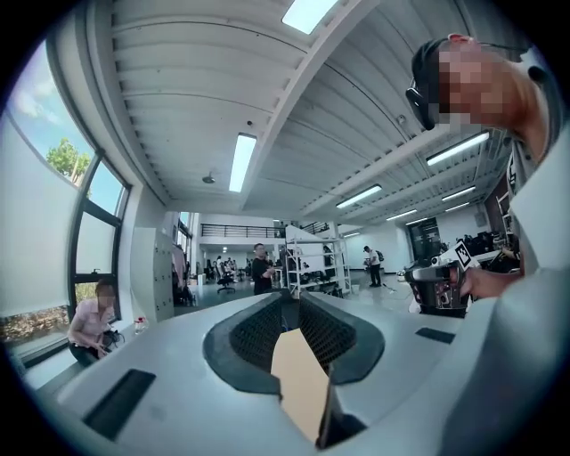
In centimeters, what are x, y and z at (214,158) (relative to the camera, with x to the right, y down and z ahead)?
(-113.2, -109.6, 180.7)

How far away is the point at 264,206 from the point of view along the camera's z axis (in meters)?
3.82

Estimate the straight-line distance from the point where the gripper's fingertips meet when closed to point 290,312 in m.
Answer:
1.40

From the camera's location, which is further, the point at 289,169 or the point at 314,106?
the point at 289,169

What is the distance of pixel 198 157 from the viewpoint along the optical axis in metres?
1.72

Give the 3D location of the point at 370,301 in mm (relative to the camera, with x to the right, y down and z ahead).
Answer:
(2274, 1986, 3072)

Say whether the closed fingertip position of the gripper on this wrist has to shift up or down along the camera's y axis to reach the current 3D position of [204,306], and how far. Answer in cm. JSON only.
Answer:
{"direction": "down", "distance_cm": 193.9}

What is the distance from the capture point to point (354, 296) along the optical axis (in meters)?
3.71

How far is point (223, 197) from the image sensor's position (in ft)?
10.04

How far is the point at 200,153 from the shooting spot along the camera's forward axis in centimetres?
166.1

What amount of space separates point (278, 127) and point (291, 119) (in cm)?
27.4

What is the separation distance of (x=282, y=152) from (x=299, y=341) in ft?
7.43

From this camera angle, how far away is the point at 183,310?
7.657 feet

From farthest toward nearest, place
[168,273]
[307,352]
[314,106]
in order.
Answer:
[168,273] > [314,106] > [307,352]

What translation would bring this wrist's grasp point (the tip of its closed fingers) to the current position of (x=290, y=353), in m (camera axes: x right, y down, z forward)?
(0.013, 0.710, 0.543)

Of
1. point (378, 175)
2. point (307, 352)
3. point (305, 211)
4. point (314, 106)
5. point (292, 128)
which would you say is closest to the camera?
point (307, 352)

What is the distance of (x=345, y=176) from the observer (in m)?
2.62

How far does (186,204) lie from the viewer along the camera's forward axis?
9.441 feet

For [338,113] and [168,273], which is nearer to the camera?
[338,113]

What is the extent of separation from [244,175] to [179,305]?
3408 mm

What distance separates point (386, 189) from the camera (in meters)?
3.17

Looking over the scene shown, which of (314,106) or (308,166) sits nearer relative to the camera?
(314,106)

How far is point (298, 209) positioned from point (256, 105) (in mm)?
3324

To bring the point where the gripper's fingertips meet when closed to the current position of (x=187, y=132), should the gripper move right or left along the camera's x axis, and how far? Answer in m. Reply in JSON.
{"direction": "left", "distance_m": 1.272}

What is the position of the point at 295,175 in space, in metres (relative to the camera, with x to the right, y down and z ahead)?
(0.156, -1.035, 2.539)

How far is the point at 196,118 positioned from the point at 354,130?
1999 mm

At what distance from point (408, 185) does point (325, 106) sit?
3.39m
